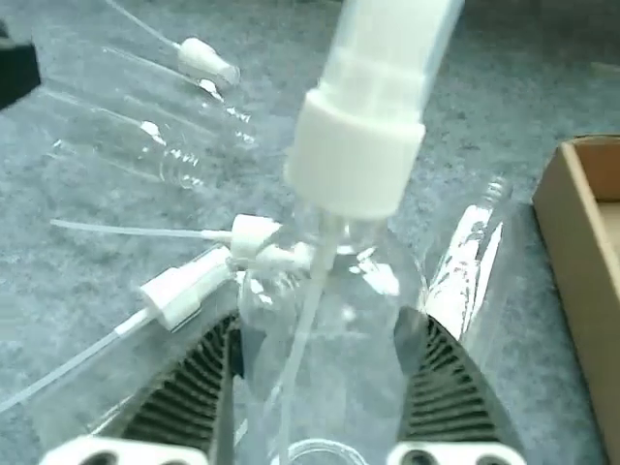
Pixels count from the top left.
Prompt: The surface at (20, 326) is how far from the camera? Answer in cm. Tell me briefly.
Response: 20.3 centimeters, roughly.

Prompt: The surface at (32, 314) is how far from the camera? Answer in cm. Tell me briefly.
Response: 20.6 centimeters, roughly.

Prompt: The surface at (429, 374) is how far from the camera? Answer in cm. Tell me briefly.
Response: 9.9 centimeters, roughly.

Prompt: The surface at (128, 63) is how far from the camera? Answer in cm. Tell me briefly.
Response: 32.3 centimeters, roughly.

